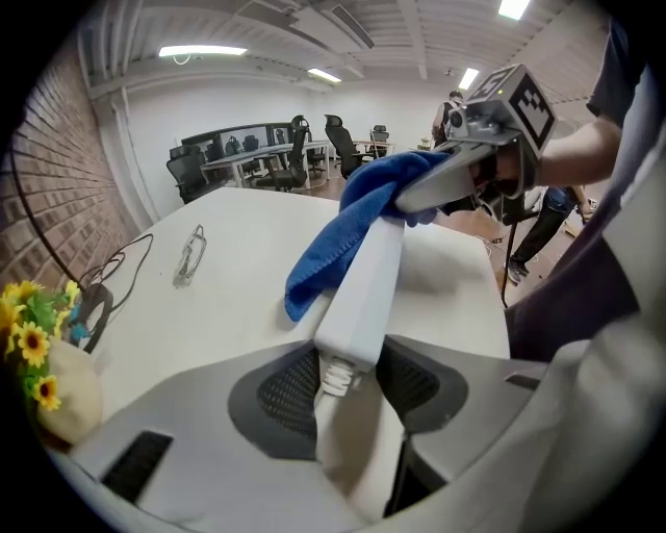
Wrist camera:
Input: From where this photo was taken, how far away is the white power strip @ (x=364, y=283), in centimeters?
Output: 9.7 cm.
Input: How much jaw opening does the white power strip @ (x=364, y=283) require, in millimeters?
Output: 33 mm.
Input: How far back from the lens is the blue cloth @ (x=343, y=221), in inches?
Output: 5.1 in.
